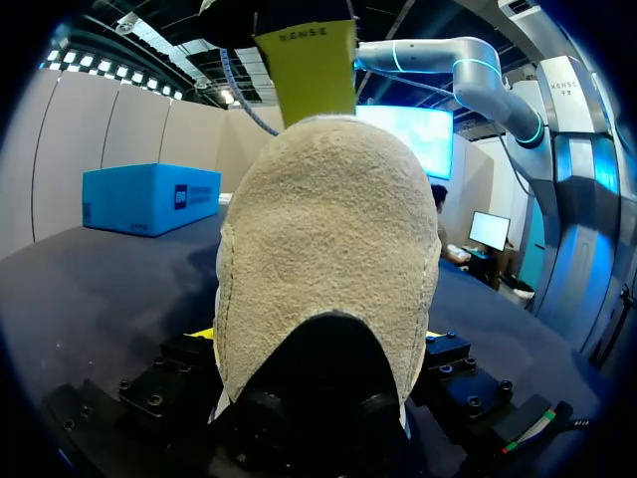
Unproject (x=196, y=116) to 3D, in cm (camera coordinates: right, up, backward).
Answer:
(-144.9, 153.7, -188.6)

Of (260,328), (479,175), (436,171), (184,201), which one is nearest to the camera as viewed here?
(260,328)

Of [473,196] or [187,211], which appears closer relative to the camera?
[187,211]

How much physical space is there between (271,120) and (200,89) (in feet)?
11.594

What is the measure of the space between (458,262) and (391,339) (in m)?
2.086

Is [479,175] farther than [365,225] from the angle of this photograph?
Yes

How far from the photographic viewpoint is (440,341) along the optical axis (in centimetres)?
8.0

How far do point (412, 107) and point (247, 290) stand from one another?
213.5 cm

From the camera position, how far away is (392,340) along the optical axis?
60mm

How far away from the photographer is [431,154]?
4.898ft

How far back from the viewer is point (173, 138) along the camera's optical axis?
1.751m

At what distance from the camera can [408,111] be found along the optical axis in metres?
1.516

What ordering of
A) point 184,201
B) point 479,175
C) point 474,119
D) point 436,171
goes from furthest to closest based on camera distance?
point 474,119
point 479,175
point 436,171
point 184,201

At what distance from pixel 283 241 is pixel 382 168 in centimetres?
4.1

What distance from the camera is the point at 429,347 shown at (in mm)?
76

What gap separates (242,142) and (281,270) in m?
2.701

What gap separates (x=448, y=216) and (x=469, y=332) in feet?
7.634

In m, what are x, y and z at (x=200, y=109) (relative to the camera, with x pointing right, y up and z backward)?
(-1.422, 1.645, -1.893)

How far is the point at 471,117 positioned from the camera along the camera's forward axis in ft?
8.855

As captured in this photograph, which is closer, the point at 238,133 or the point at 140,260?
the point at 140,260

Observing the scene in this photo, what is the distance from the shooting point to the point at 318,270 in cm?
6.2

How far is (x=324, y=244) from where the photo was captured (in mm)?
63

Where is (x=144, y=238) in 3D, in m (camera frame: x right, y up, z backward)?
(-0.324, 0.010, -0.299)
